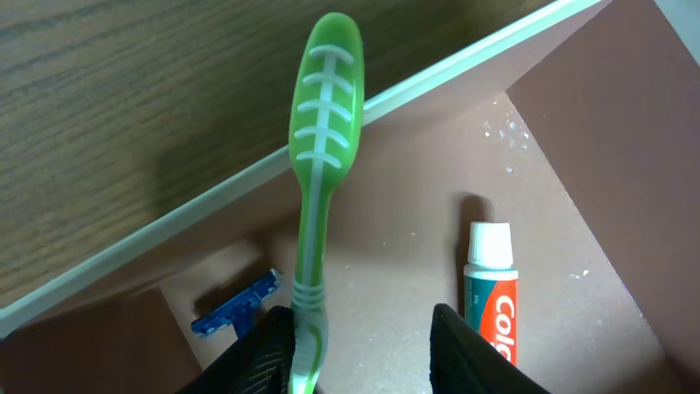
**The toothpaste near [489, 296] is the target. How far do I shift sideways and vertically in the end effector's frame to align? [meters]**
0.056 meters to the right; 0.026 meters down

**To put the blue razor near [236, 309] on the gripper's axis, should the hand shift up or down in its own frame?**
down

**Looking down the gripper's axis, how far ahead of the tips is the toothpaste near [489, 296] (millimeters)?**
40 millimeters

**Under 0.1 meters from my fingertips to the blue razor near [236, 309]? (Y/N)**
Y

